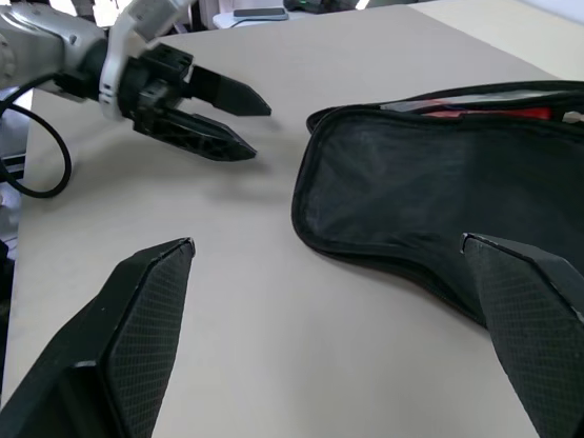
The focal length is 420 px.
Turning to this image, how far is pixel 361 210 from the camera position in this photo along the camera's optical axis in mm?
302

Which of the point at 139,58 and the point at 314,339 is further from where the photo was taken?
the point at 139,58

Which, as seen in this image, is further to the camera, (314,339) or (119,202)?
(119,202)

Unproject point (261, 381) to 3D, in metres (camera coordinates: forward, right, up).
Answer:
(0.214, -0.016, -0.085)

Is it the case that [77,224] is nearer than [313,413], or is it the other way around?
[313,413]

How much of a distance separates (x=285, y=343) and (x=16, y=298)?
168mm

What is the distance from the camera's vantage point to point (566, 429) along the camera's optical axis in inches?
2.66

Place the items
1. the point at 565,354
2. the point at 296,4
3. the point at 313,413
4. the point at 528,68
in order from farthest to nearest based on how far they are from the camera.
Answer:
1. the point at 296,4
2. the point at 528,68
3. the point at 313,413
4. the point at 565,354

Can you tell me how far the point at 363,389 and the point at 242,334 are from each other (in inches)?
2.82

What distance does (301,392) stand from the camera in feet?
0.691

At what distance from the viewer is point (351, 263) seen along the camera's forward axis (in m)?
0.275

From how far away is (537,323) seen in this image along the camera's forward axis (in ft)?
0.246

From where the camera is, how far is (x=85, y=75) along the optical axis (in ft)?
0.992

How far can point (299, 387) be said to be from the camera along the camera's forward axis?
8.37 inches

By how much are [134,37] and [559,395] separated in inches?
12.34

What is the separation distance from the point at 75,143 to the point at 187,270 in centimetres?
32.1

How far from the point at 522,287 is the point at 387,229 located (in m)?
0.212

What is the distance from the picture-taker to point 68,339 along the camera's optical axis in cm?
6.2

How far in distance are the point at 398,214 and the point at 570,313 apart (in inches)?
9.26

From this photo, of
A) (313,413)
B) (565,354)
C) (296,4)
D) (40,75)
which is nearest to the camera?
(565,354)

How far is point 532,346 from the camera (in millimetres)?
77

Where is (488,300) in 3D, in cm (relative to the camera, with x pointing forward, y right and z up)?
(9.5, 4.5, -1.9)

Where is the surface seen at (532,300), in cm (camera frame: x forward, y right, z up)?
(7.7, 4.5, -1.5)
